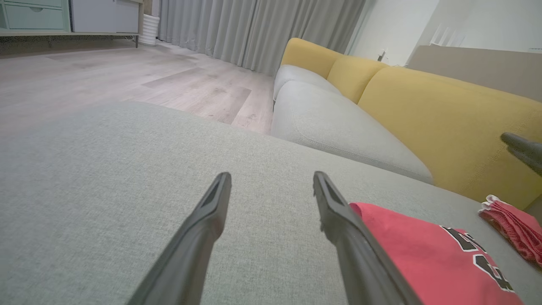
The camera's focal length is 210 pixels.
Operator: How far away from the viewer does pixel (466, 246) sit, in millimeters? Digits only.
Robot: 248
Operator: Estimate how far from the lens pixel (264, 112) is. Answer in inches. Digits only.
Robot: 71.3
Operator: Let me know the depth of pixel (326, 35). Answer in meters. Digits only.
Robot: 3.255
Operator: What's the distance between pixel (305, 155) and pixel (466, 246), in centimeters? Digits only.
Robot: 27.8
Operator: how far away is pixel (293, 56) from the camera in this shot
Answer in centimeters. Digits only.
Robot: 262.2
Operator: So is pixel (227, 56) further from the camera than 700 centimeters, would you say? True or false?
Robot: False
